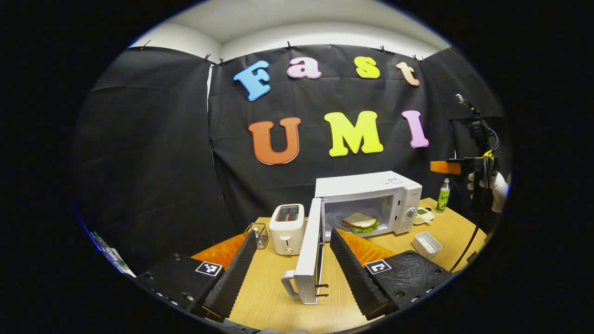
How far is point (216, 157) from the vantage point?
81.2cm

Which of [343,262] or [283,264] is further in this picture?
[283,264]

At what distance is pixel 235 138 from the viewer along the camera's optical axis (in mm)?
816

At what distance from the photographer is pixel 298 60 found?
2.492 feet

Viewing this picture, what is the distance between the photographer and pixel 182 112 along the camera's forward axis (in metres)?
0.589

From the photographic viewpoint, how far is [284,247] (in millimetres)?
453

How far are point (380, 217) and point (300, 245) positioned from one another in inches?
14.57

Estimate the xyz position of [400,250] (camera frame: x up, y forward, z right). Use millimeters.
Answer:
(-340, 360, 385)

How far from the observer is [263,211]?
35.47 inches

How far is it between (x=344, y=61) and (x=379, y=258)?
1.188 metres

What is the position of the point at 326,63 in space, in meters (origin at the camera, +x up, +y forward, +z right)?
(0.824, 0.753, 0.208)

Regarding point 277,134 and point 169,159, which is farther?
point 277,134

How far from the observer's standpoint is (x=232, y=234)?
0.854 metres

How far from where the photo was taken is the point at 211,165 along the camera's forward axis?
0.782 meters

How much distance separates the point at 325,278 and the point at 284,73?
1.194 m

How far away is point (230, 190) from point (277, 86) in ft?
2.646

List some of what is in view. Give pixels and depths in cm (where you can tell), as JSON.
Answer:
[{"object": "microwave", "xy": [367, 199]}, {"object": "counter", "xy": [274, 296]}, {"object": "sandwich", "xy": [360, 221], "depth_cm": 51.0}]

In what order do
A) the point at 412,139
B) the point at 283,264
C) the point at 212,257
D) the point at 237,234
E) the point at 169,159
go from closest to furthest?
the point at 212,257 → the point at 283,264 → the point at 169,159 → the point at 412,139 → the point at 237,234
